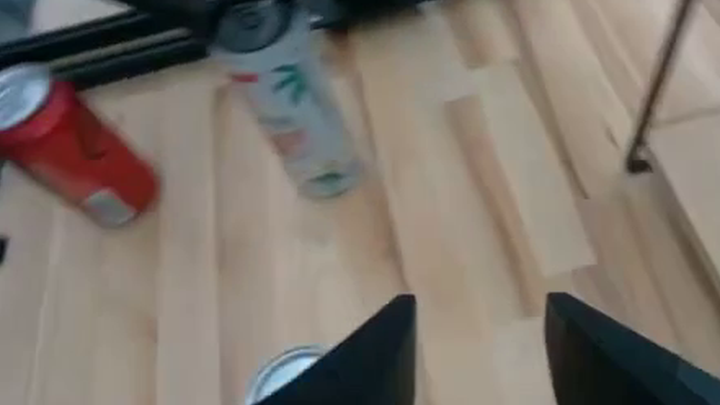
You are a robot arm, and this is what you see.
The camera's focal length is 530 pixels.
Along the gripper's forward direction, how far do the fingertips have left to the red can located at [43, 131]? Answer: Approx. 247 mm.
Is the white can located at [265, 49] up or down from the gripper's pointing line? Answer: Up.
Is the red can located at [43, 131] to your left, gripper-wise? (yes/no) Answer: yes
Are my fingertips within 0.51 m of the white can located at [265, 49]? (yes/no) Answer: yes
